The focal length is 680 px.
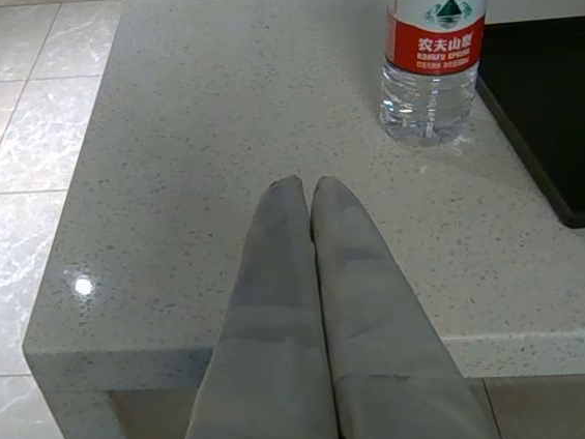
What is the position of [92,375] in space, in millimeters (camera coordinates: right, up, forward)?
(-116, -90, 379)

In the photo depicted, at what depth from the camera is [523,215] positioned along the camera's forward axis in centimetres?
45.4

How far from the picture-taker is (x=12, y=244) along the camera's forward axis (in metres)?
1.758

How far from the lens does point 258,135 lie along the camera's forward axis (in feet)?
1.721

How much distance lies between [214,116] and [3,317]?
1.235 m

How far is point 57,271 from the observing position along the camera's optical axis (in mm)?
410

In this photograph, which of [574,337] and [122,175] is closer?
[574,337]

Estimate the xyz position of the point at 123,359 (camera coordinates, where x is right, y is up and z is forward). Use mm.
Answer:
(-95, -79, 371)

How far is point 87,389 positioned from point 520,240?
28.3 cm

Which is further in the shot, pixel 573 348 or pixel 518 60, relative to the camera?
pixel 518 60

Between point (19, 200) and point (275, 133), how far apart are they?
1.582 metres

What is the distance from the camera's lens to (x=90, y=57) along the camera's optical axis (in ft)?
8.488

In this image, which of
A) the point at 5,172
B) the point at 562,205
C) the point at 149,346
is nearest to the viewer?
the point at 149,346

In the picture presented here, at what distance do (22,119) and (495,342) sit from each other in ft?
7.134

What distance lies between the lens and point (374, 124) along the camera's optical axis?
1.756ft

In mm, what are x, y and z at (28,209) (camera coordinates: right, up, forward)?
(-753, 29, 1867)

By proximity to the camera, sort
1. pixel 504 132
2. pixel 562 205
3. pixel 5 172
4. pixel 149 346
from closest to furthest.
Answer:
pixel 149 346 < pixel 562 205 < pixel 504 132 < pixel 5 172

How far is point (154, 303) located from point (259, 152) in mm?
161

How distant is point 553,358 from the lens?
390 millimetres

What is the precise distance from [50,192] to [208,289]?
167.1 cm

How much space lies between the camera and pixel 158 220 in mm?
447

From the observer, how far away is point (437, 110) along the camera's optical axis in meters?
0.487

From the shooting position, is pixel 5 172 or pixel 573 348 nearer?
pixel 573 348
